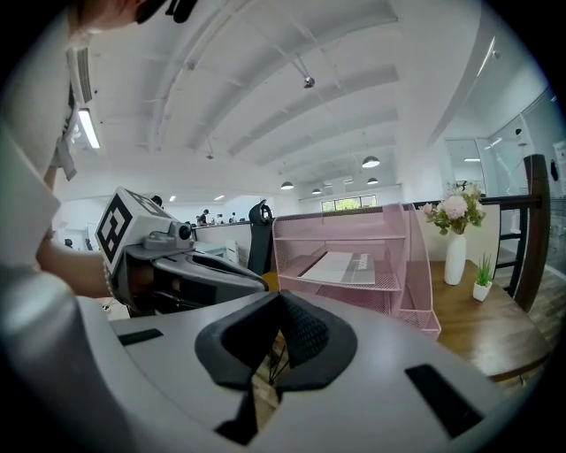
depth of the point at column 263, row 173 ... 5.7 metres
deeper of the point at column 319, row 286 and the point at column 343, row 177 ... the point at column 343, row 177
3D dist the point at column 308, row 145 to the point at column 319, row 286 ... 4.8 metres
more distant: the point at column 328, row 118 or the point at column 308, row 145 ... the point at column 308, row 145
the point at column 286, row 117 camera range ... 3.0 metres
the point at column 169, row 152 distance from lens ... 3.2 metres
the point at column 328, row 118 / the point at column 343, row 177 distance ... 3.1 metres
